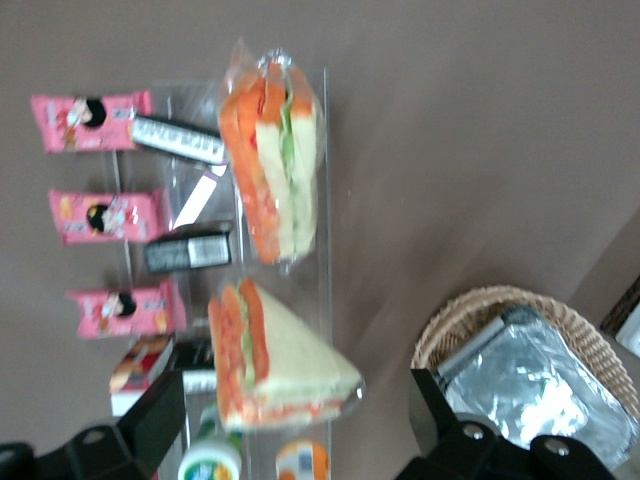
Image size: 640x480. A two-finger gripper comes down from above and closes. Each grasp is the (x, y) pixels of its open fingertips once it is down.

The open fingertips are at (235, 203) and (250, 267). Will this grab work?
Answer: No

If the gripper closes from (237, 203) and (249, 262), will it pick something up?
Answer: No

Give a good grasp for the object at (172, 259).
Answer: [[191, 215], [203, 272]]

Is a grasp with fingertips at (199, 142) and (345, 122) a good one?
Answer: Yes

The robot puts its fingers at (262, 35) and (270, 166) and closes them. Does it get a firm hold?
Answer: No

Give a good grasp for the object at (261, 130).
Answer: [[207, 155], [342, 135]]

